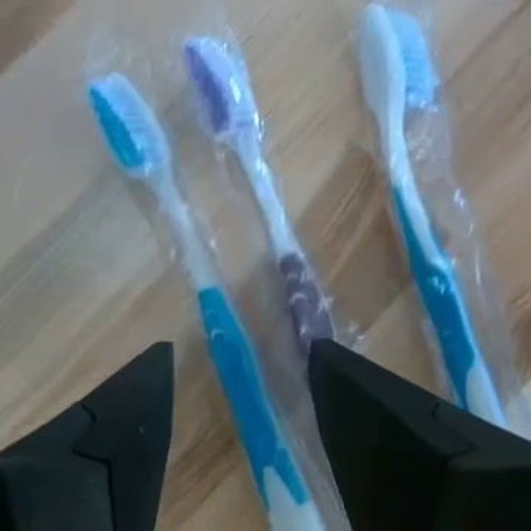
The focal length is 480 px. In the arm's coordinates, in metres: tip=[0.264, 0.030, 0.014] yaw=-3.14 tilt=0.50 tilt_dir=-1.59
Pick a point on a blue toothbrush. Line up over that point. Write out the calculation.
Blue toothbrush: pixel (173, 221)
Spot straight below the gripper: (240, 351)
Offset right in the picture ~ -0.018 m
Offset up in the picture ~ 0.036 m
Picture right, in the arm's axes = (cos(yaw), sin(yaw)) = (cos(-3.14), sin(-3.14)) = (-1.000, -0.002)
Picture up, in the arm's axes = (-sin(yaw), cos(yaw)) = (0.002, -1.000)
Move = offset right * picture right + offset up * picture up = -0.018 * (-1.000, -0.002) + 0.036 * (0.002, -1.000) = (0.018, -0.036) m
New position = tip + move = (0.264, 0.030) + (0.018, -0.036) = (0.282, -0.006) m
Length of the move = sqrt(0.018**2 + (-0.036)**2) = 0.040 m
Already lined up (within 0.02 m)? 0.040 >= 0.02, so no
